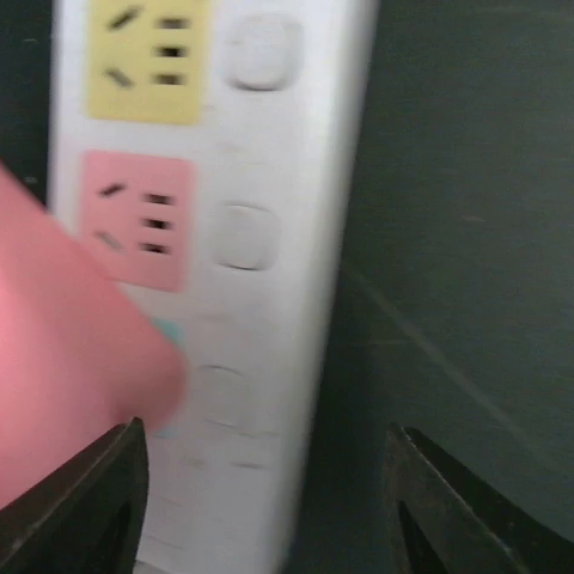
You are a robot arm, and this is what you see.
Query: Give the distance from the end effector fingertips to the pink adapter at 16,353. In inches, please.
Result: 2.3 inches
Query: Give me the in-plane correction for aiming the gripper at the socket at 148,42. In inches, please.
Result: left: 1.2 inches, up: 3.0 inches
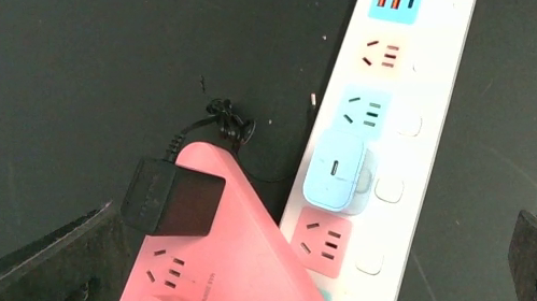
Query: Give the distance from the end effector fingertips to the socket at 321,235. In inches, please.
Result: 6.4 inches
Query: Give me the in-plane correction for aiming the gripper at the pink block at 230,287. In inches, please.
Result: left: 1.9 inches, down: 4.7 inches
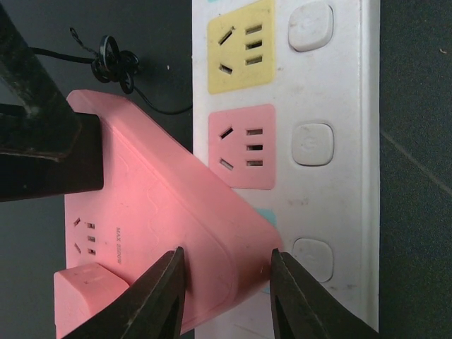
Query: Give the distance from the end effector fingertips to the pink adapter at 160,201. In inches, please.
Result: 1.3 inches
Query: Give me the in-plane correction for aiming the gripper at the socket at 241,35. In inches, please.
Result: right: 0.2 inches, up: 2.9 inches
